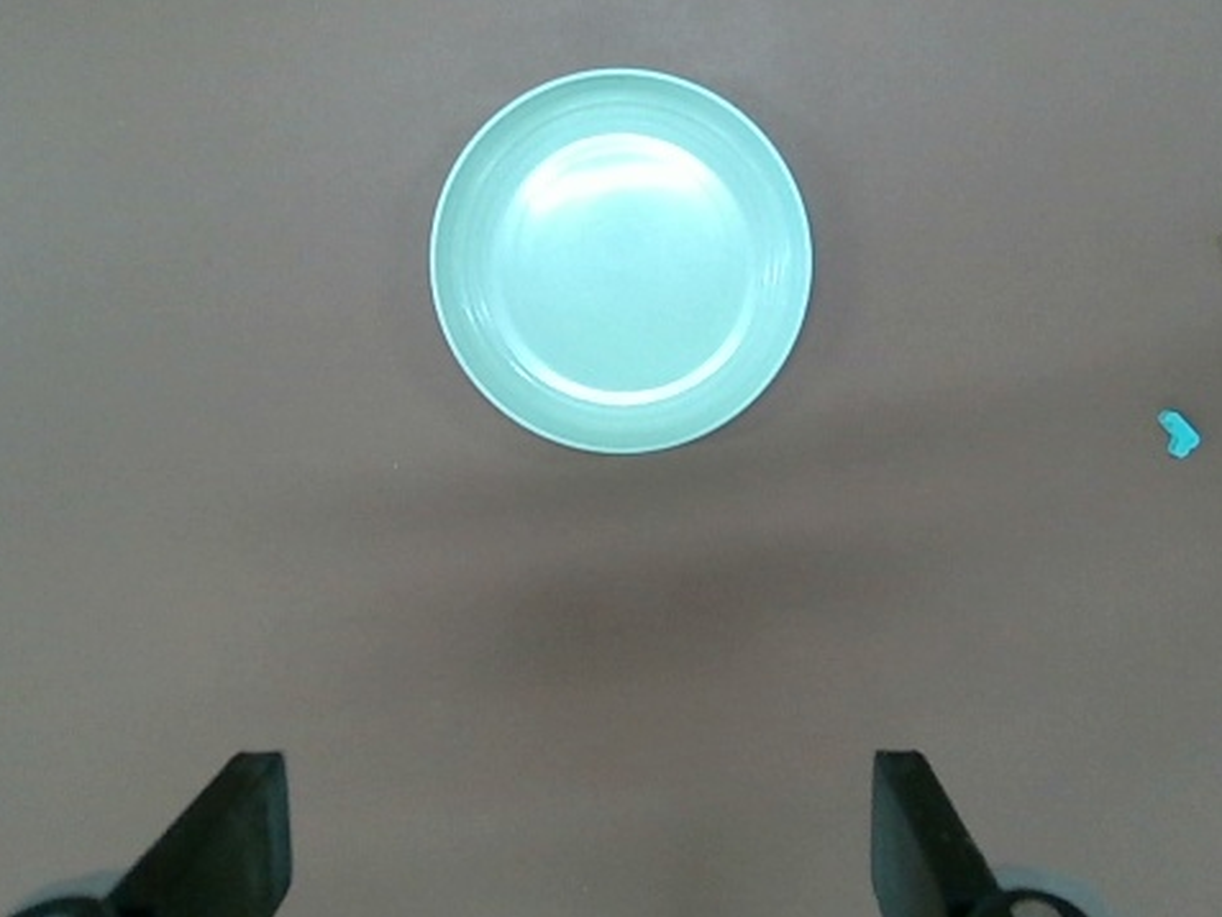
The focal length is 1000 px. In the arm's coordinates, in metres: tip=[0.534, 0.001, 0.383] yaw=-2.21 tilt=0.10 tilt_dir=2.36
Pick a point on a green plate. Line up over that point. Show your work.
Green plate: pixel (623, 257)
Where the gripper would land: (637, 380)
Offset right in the picture ≈ -0.005 m
Offset up in the picture ≈ 0.066 m
Picture right, in the arm's axes = (cos(yaw), sin(yaw)) = (cos(-2.21), sin(-2.21)) = (-0.597, -0.803)
Picture up, in the arm's axes = (-sin(yaw), cos(yaw)) = (0.803, -0.597)
Move = offset right × picture right + offset up × picture up = -0.005 × (-0.597, -0.803) + 0.066 × (0.803, -0.597) = (0.056, -0.035) m
Goal = tip + move = (0.534, 0.001) + (0.056, -0.035) = (0.590, -0.034) m
Length of the move = √(0.056² + (-0.035)²) = 0.066 m
Lined up already (within 0.02 m)? 0.066 ≥ 0.02, so no
